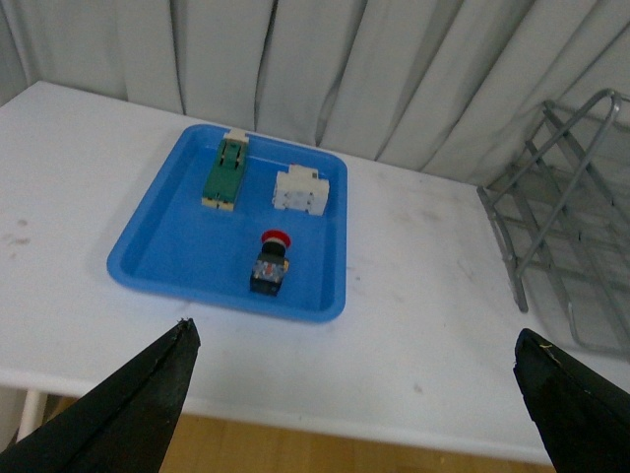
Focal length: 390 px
<question>Hey, is the button at 271,262 within 0.2m of your fingertips right now? Answer yes or no.</question>
<answer>No.</answer>
